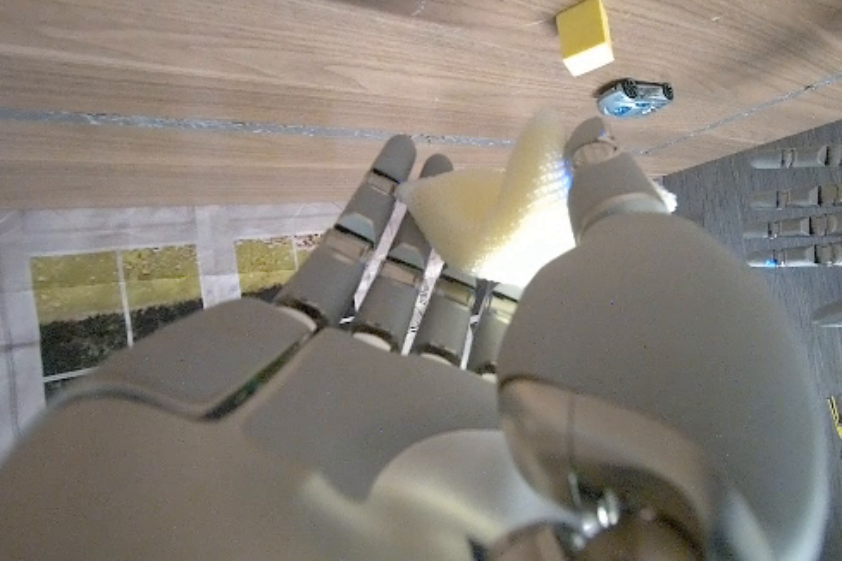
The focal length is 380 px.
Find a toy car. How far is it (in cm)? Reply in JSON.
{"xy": [634, 97], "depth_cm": 31.4}
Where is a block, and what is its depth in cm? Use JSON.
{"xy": [584, 33], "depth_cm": 21.0}
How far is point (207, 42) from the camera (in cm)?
20.0
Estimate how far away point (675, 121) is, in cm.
42.8
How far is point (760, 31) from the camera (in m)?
0.27
